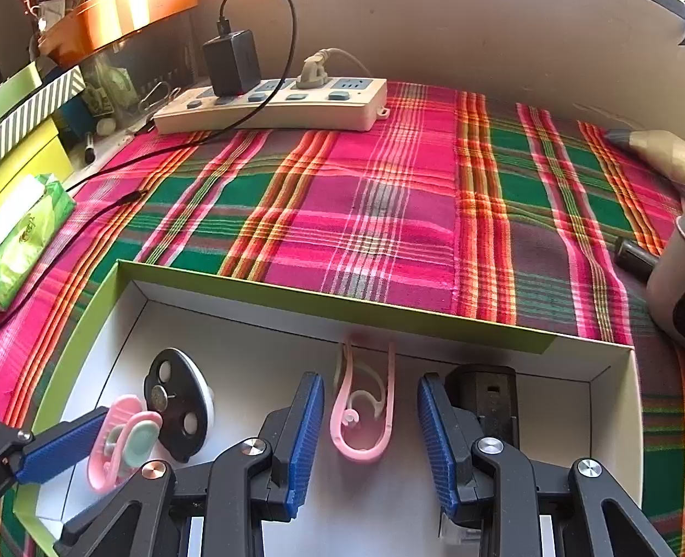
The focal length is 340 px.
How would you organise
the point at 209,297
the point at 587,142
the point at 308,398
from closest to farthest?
the point at 308,398, the point at 209,297, the point at 587,142

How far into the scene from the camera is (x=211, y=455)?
11.9 centimetres

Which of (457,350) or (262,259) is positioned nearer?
(457,350)

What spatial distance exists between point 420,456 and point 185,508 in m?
0.086

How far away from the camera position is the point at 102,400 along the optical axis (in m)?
0.135

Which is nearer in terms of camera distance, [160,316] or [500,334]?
[500,334]

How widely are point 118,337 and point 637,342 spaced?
0.282 meters

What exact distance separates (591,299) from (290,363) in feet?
0.530

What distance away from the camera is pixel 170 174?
0.857 feet

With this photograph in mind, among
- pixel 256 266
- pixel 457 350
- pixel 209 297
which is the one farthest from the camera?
pixel 256 266

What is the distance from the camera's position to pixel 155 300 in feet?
0.550

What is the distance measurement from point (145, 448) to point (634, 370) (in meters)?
0.195

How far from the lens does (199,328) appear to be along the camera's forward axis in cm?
15.8

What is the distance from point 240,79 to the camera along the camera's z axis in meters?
0.280

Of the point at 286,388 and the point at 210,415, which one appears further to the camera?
the point at 286,388

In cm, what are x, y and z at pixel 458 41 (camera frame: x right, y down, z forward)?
(13.4, -29.3, 31.9)

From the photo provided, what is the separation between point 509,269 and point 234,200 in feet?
0.590

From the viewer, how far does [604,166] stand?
0.757 ft

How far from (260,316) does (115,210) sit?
0.662 ft

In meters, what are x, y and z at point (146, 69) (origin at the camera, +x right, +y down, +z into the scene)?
(-0.293, -0.308, 0.361)

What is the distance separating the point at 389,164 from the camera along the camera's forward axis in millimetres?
231

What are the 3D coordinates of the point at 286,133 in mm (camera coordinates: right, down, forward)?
(-50, -127, 273)

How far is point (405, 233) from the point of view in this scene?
0.610 ft
